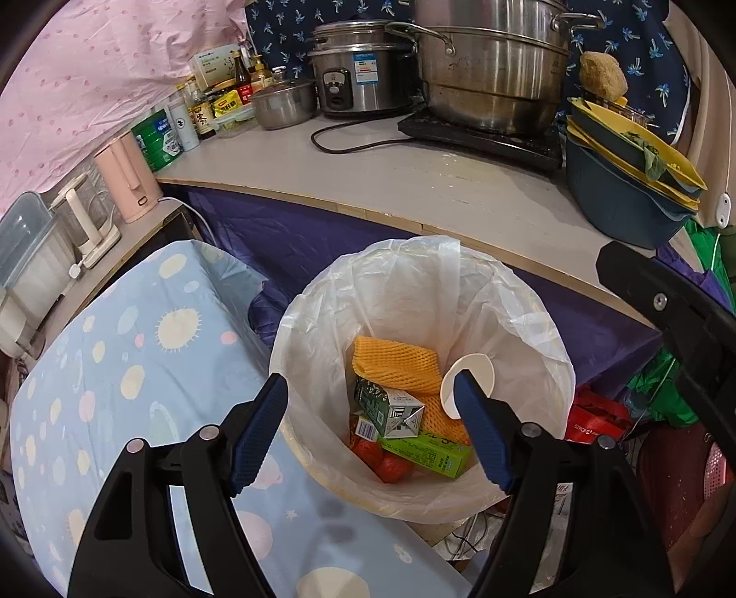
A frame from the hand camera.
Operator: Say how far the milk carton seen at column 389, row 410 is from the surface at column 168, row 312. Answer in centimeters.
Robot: Looks like 30 cm.
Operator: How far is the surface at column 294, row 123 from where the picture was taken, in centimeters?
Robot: It's 61 cm away.
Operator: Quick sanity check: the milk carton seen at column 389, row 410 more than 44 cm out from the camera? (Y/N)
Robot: N.
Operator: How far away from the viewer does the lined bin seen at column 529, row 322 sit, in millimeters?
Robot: Looks like 221 mm.
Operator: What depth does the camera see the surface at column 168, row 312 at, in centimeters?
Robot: Roughly 30 cm from the viewpoint.
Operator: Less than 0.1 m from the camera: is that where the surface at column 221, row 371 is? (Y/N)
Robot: N.
